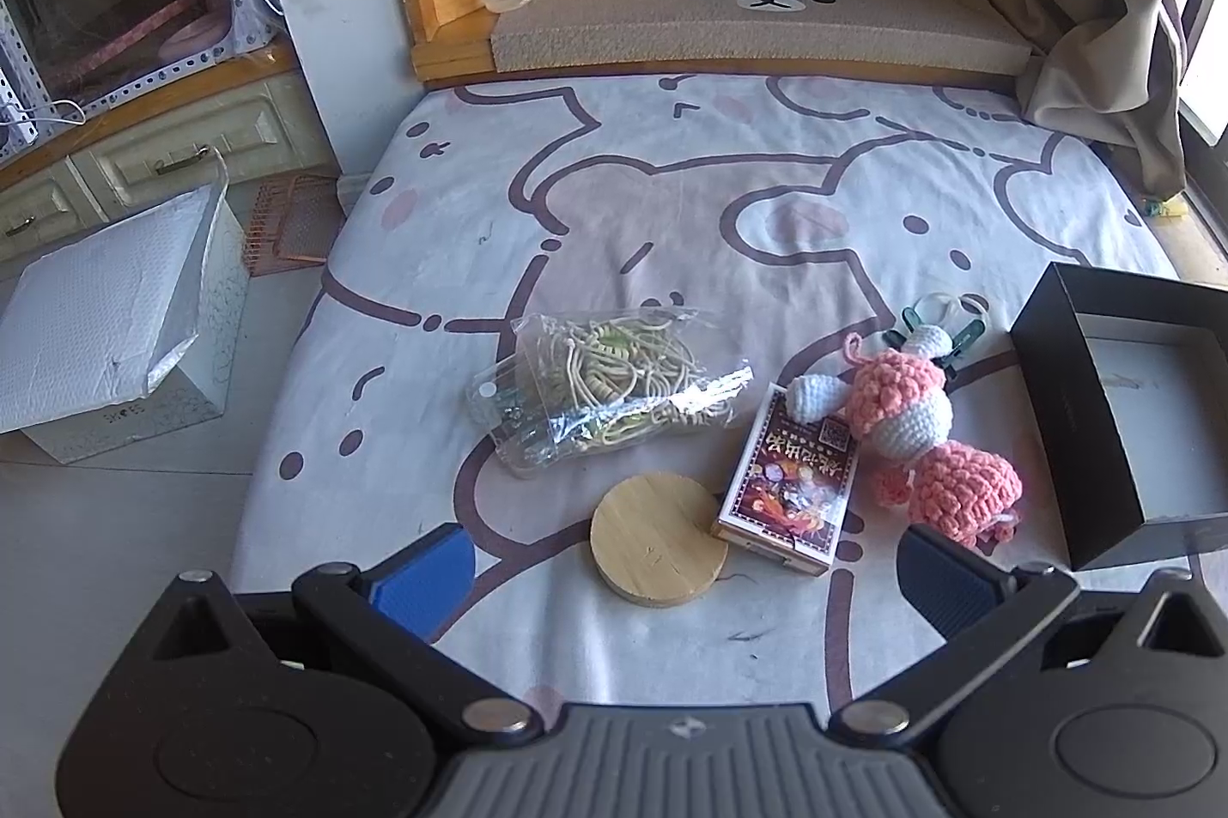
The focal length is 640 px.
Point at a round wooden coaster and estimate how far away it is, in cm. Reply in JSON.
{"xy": [655, 549], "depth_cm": 30.0}
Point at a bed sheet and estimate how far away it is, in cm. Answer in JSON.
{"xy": [799, 209], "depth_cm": 45.3}
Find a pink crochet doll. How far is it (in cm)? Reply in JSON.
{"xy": [956, 487], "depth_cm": 27.6}
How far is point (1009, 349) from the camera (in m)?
0.385
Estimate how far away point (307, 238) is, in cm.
66.9
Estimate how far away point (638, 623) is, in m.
0.293
